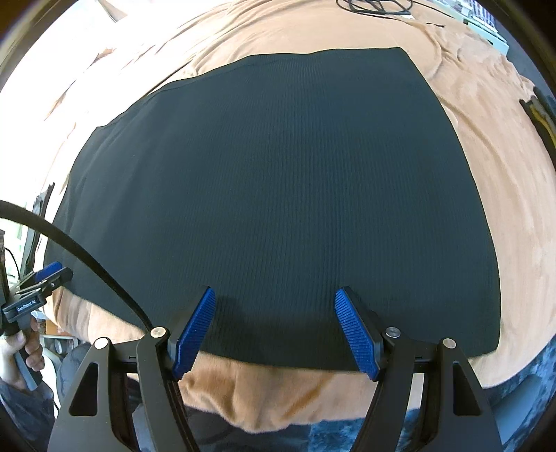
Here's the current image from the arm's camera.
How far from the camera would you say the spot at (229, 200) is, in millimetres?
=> I'd say 161mm.
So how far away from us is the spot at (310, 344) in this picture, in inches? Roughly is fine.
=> 5in, roughly.
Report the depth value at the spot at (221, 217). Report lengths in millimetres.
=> The spot at (221, 217) sits about 157mm away.
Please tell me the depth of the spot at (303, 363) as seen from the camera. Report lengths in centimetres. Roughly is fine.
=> Roughly 11cm.
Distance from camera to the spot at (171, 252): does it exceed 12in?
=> no
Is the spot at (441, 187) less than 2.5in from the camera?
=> no
